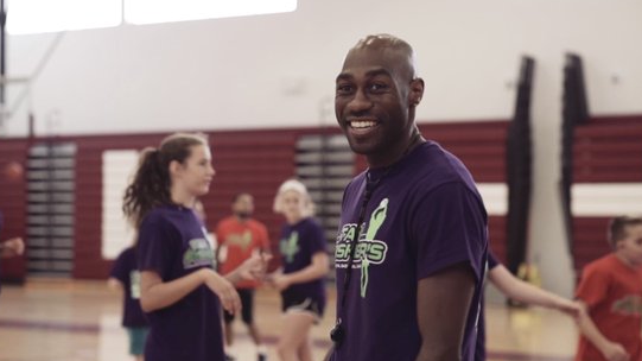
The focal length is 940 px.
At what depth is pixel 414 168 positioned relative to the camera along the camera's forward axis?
7.19ft

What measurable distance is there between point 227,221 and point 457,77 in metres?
5.23

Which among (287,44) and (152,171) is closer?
(152,171)

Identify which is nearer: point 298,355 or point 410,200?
point 410,200

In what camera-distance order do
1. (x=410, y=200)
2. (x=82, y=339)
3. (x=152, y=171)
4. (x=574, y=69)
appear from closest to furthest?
(x=410, y=200), (x=152, y=171), (x=82, y=339), (x=574, y=69)

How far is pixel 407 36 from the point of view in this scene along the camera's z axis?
14.3m

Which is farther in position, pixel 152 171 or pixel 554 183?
pixel 554 183

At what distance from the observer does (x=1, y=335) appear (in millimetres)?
10505

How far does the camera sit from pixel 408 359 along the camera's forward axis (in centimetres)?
215

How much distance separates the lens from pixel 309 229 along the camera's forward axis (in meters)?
7.65

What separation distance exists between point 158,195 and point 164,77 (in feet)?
40.1

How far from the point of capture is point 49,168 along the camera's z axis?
667 inches

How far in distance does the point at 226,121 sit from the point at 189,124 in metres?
0.70

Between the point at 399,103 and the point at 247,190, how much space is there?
44.0 ft

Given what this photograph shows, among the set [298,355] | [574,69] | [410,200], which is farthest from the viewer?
[574,69]

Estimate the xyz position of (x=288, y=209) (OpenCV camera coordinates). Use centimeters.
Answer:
(-27, 24, 781)

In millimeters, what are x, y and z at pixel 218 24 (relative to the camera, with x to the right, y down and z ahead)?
(-1695, -2592, 15610)

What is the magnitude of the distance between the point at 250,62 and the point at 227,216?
8.45ft

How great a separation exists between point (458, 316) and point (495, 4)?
1211 cm

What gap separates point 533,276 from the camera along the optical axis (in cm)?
1321

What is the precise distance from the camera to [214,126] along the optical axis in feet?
52.0

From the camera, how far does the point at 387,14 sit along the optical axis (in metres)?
14.4

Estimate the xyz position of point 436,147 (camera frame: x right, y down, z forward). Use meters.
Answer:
(0.27, -0.08, 2.23)
